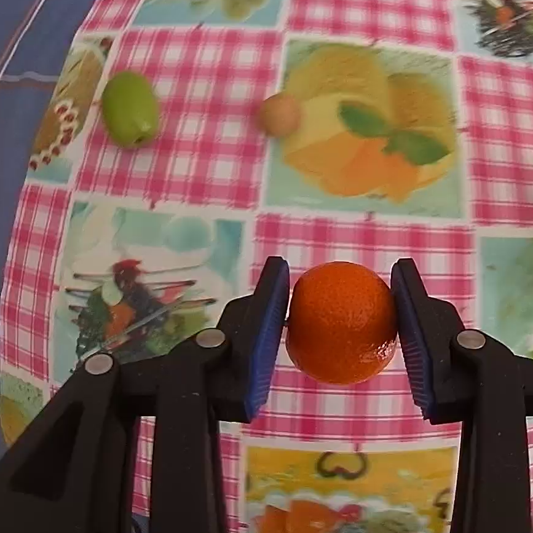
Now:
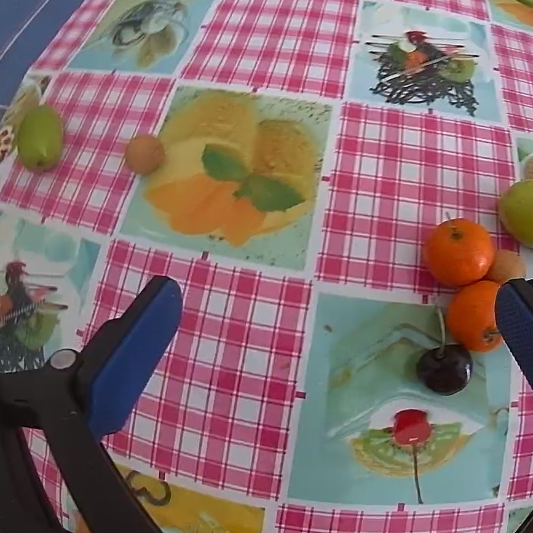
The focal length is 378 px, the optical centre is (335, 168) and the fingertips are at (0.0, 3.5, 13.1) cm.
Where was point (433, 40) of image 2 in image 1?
out of view
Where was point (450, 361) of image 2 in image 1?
out of view
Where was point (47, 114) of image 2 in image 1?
[131, 78]
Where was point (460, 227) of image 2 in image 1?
out of view
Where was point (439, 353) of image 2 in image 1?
out of view
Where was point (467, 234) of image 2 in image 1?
out of view
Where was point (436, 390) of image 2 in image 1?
out of view
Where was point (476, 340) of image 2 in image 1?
out of view
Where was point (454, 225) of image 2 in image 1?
out of view
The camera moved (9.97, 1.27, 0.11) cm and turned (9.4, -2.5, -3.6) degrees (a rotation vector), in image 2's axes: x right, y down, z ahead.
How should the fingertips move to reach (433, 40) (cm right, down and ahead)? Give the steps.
Match in image 1: out of view, so can't triangulate
Depth ≈ 30.4 cm
Right of the camera ≈ 8.3 cm
Down from the camera ≈ -11.0 cm
Offset = (right, down, depth) - fingertips = (8.3, -11.0, 30.4) - (0.0, 3.5, 13.1) = (8.3, -14.5, 17.3) cm
If I closed now, would that point be between the fingertips? no
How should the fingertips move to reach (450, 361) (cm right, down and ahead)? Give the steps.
Match in image 1: out of view, so can't triangulate
Depth ≈ 16.2 cm
Right of the camera ≈ 5.6 cm
Down from the camera ≈ 9.5 cm
Offset = (right, down, depth) - fingertips = (5.6, 9.5, 16.2) - (0.0, 3.5, 13.1) = (5.6, 6.0, 3.1) cm
If I closed now, would that point be between the fingertips? no
